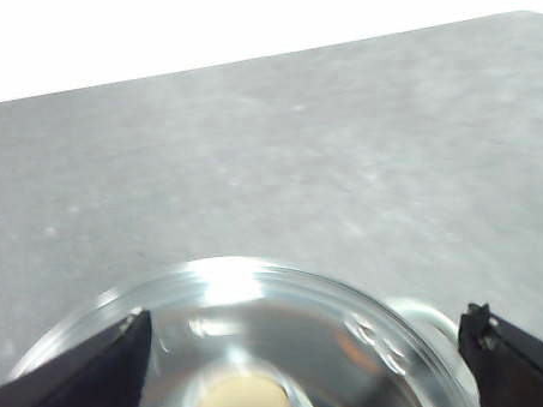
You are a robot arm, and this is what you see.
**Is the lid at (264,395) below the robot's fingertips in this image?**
yes

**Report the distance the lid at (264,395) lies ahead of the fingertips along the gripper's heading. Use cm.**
6.3

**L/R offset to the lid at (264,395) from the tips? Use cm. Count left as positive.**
+1.8

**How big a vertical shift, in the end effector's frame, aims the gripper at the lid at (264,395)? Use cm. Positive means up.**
-7.1

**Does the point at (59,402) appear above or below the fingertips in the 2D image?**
below

